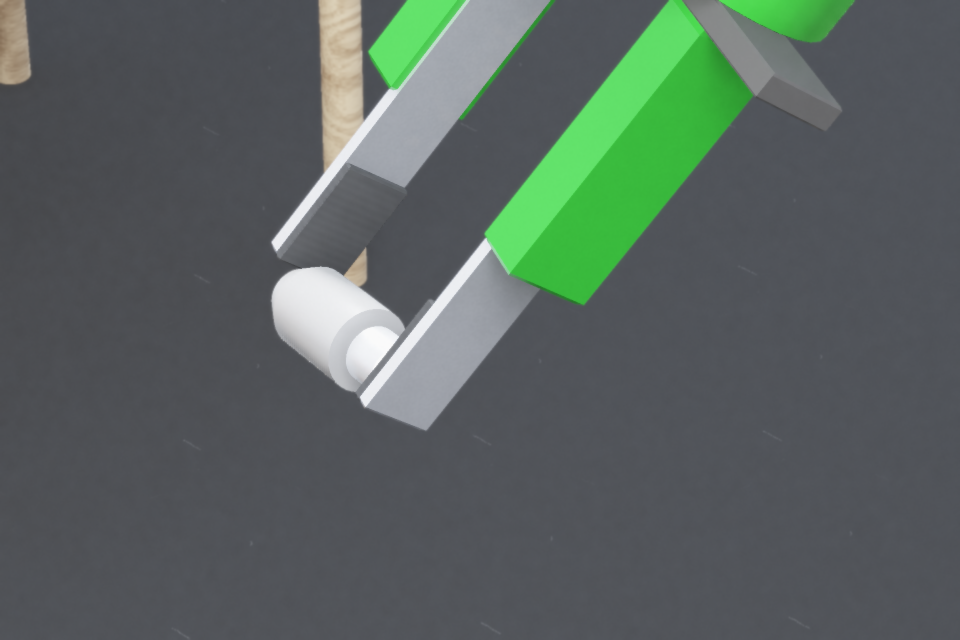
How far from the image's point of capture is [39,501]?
2464mm

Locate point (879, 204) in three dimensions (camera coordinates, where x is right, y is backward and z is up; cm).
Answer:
(29.1, -274.8, 8.4)

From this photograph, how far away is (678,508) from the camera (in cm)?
245.8

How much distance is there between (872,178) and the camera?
2776 millimetres

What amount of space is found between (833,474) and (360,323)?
5.684 feet

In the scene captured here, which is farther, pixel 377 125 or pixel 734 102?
pixel 377 125

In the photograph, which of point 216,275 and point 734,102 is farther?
point 216,275

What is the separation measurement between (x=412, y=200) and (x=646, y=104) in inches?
79.88

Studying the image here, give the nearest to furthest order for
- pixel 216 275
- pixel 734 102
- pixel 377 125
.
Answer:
pixel 734 102 < pixel 377 125 < pixel 216 275

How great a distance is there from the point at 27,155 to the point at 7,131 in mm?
38

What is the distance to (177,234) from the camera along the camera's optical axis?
2716mm

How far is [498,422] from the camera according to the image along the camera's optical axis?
253.4cm

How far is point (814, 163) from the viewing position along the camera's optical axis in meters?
2.792

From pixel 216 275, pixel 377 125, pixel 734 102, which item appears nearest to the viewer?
pixel 734 102

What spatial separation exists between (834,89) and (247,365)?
0.558 meters

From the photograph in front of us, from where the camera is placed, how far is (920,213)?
2738 millimetres

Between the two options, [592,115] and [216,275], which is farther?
[216,275]

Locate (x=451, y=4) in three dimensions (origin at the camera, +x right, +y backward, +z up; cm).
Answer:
(-0.6, -77.9, 6.5)

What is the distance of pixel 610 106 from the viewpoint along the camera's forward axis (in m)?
0.732

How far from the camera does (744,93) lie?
733 mm

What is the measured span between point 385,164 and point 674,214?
194.8cm

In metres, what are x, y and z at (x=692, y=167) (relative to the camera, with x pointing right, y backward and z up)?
(0.042, -0.740, 0.030)

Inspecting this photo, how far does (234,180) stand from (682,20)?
2061mm
